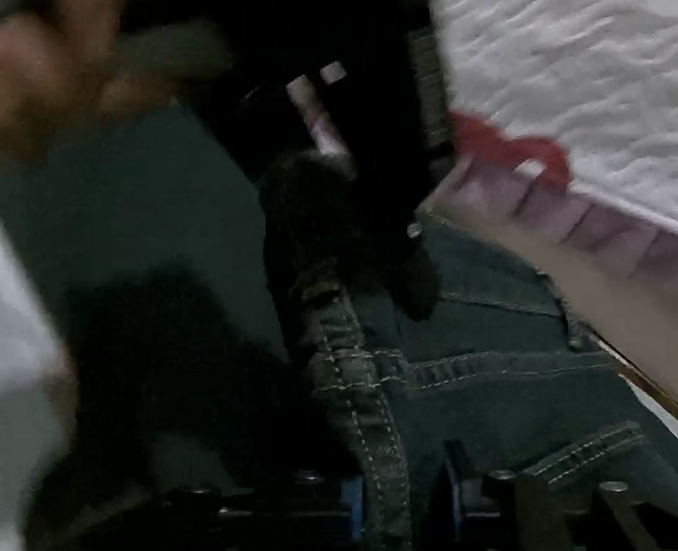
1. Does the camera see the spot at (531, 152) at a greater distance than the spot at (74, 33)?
yes
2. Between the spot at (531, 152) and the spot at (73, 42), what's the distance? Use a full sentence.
Between the spot at (531, 152) and the spot at (73, 42), the distance is 15.2 in.
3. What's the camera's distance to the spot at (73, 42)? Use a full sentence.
The spot at (73, 42) sits 4.0 in from the camera.
